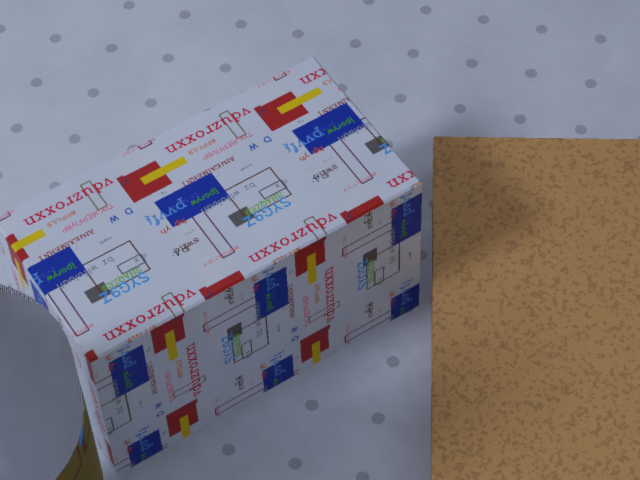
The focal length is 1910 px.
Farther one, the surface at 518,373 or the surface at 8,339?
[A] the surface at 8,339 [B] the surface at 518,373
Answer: B
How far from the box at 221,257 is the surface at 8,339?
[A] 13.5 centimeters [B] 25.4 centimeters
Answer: A
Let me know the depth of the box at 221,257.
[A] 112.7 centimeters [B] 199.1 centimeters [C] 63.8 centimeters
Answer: C
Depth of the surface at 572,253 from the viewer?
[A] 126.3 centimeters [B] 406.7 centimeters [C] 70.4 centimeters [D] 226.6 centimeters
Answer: C
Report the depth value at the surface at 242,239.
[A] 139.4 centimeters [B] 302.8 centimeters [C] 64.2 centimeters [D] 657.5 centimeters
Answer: C
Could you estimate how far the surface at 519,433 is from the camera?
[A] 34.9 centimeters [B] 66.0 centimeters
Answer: B
